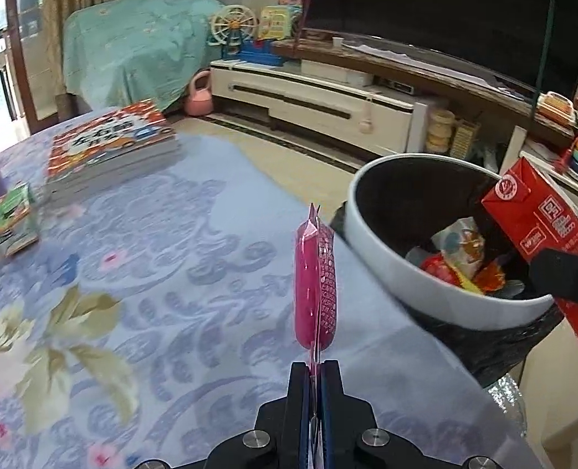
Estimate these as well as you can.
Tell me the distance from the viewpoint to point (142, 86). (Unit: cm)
145.3 centimetres.

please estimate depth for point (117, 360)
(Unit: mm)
169 millimetres.

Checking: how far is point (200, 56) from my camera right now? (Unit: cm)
158.6 centimetres.

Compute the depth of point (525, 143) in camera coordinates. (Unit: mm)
900 millimetres.

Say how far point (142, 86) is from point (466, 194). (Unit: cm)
160.8 centimetres.

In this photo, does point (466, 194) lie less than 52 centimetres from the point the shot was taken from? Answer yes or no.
Yes.

